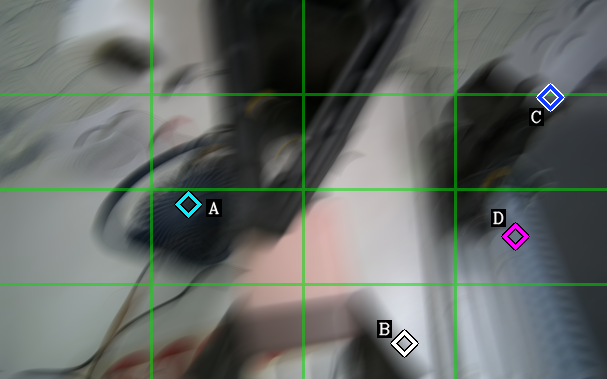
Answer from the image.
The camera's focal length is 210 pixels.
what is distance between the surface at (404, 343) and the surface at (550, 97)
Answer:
Approx. 27.1 cm
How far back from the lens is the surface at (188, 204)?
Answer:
Approx. 26.2 cm
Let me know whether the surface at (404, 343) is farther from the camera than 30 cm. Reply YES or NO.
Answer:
NO
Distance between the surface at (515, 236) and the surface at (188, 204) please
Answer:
Approx. 42.8 cm
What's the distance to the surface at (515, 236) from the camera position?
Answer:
Approx. 28.5 cm
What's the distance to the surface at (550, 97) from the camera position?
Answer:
Approx. 20.5 cm
